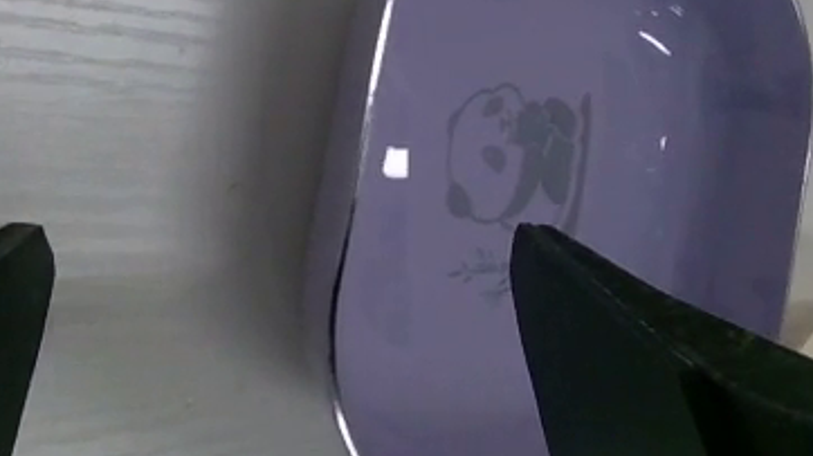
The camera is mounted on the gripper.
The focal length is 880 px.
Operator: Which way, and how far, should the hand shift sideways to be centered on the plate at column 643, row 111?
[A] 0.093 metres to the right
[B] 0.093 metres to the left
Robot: A
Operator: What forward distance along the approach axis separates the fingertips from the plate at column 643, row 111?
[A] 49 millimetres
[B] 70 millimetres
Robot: B
